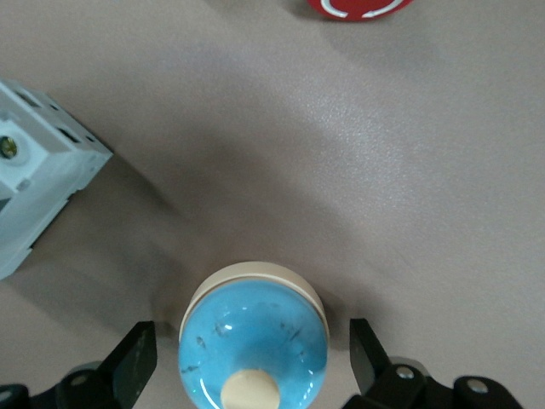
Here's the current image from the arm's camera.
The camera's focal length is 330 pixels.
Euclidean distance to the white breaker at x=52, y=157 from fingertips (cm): 11
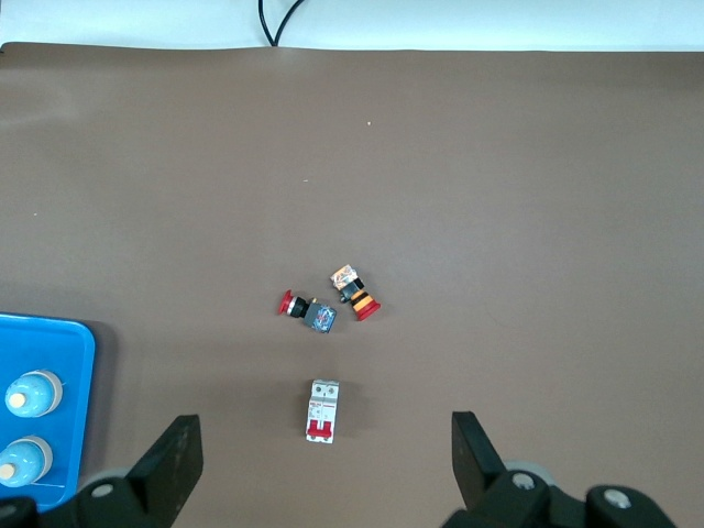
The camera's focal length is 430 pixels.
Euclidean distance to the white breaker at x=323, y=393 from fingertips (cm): 42
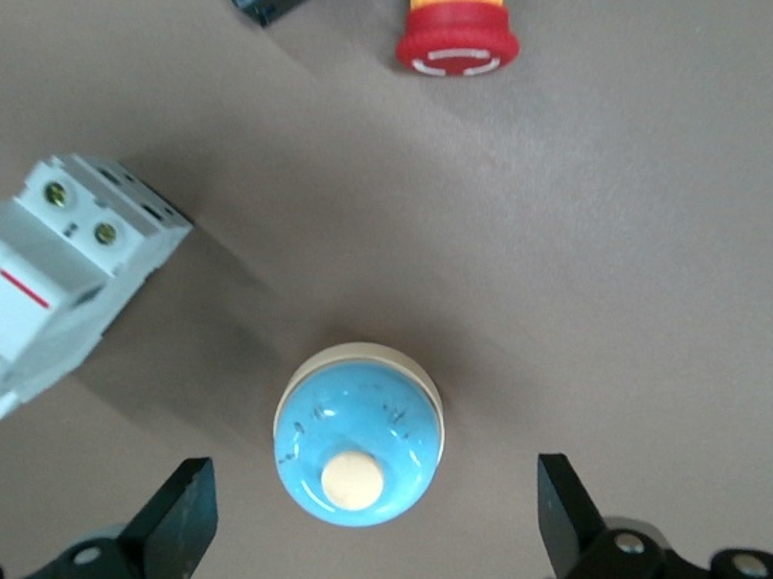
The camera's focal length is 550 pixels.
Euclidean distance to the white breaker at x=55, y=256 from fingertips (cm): 11
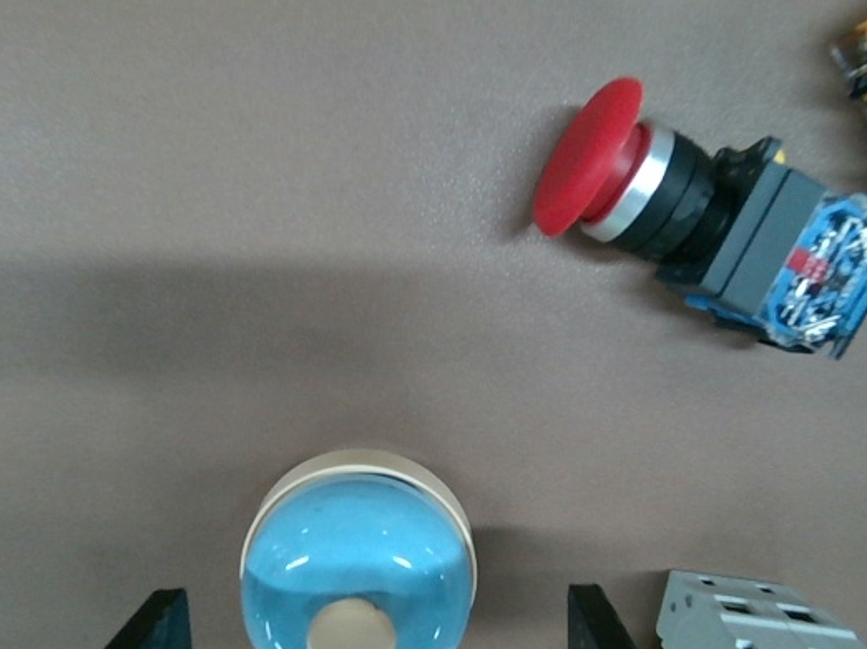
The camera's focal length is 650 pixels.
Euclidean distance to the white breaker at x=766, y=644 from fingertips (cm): 9
